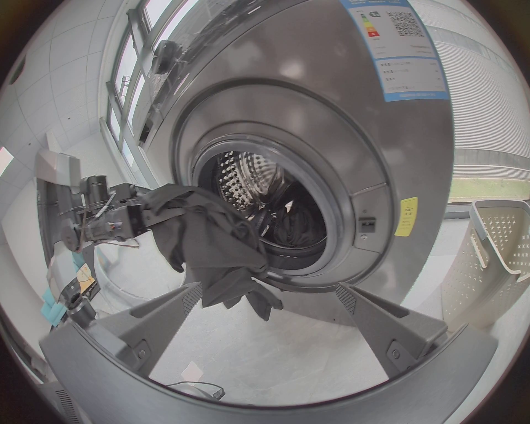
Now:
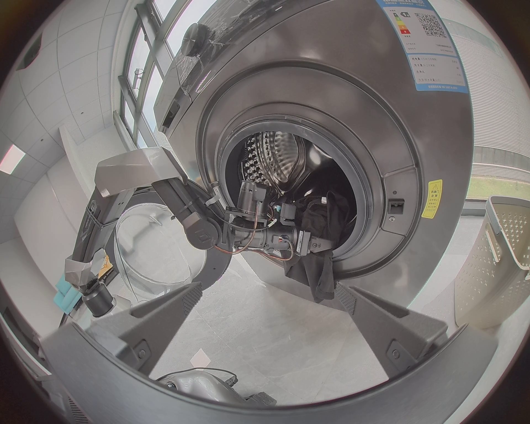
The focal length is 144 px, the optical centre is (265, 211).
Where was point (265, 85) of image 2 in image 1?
[227, 103]
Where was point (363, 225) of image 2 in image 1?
[335, 244]
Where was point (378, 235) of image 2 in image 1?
[352, 252]
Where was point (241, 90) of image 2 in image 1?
[206, 109]
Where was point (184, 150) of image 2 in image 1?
[160, 166]
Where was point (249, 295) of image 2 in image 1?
[234, 308]
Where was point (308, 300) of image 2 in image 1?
[292, 312]
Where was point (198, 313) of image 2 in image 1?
[184, 327]
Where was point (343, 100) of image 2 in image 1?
[304, 118]
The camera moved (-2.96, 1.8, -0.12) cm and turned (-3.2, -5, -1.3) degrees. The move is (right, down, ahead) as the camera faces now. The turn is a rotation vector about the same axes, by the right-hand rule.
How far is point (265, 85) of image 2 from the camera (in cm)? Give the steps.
Match in image 1: (227, 103)
Lens distortion: too large to triangulate
Depth by eye ≈ 14.1 cm
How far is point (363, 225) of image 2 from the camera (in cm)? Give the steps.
Match in image 1: (335, 244)
Lens distortion: too large to triangulate
Depth by eye ≈ 19.3 cm
